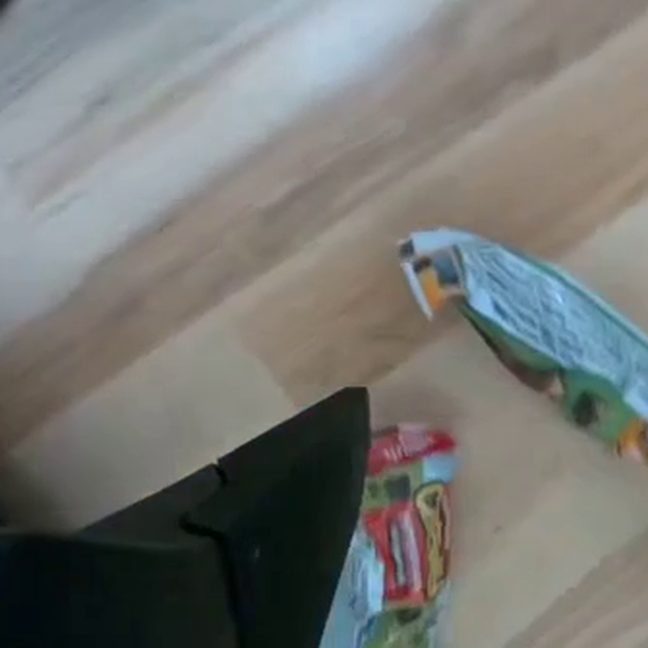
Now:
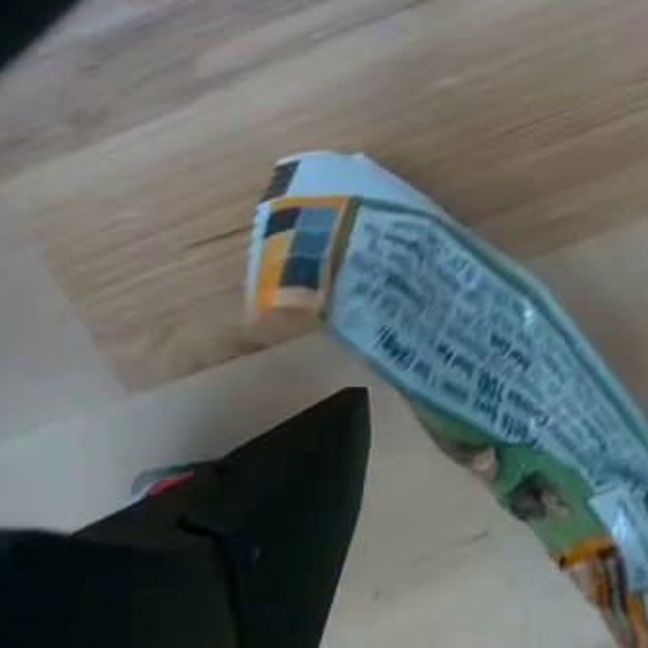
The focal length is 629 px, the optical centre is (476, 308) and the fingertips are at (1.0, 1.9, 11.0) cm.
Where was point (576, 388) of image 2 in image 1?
[595, 325]
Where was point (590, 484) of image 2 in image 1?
[620, 387]
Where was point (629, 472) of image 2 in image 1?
[640, 369]
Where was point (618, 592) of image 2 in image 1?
out of view
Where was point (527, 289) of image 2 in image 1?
[553, 273]
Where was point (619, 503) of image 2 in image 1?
[640, 392]
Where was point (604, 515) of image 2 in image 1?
[634, 404]
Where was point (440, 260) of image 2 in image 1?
[506, 265]
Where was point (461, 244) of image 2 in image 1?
[514, 255]
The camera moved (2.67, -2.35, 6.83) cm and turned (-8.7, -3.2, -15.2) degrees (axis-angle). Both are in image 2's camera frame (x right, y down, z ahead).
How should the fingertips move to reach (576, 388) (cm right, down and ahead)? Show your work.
Same point in image 1: (595, 325)
Lens distortion: small
Without the rotation = (595, 325) rotated by (8.7, 3.2, 15.2) degrees = (636, 266)
Shift in y = 266 - 388 = -122 px
Pixels from centre = 266 - 308 = -42 px
Depth = (focal length · move down - pixels from centre · move ahead) / shift = (629 · (-2.35) - (-42) · 6.83) / (-122) = (-1478.15 - (-286.86)) / (-122) = -1191.29 / (-122) = 9.8 cm
Right of the camera = (x - centre x) · depth / focal length = (576 - 476) · 9.8 / 629 = 1.6 cm
Down from the camera = (y - centre y) · depth / focal length = (388 - 308) · 9.8 / 629 = 1.2 cm
Offset = (right, down, depth) - fingertips = (1.6, 1.2, 9.8) - (1.0, 1.9, 11.0) = (0.6, -0.7, -1.2) cm
Is that point where the fingertips would close? maybe
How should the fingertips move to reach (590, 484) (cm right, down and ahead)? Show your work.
Same point in image 1: (620, 387)
Lens distortion: small
Without the rotation = (620, 387) rotated by (8.7, 3.2, 15.2) degrees = (642, 332)
Shift in y = 332 - 484 = -152 px
Pixels from centre = 332 - 308 = 24 px
Depth = (focal length · move down - pixels from centre · move ahead) / shift = (629 · (-2.35) - 24 · 6.83) / (-152) = (-1478.15 - 163.92) / (-152) = -1642.07 / (-152) = 10.8 cm
Right of the camera = (x - centre x) · depth / focal length = (590 - 476) · 10.8 / 629 = 2.0 cm
Down from the camera = (y - centre y) · depth / focal length = (484 - 308) · 10.8 / 629 = 3.0 cm
Offset = (right, down, depth) - fingertips = (2.0, 3.0, 10.8) - (1.0, 1.9, 11.0) = (1.0, 1.1, -0.2) cm
Is that point where the fingertips would close? maybe
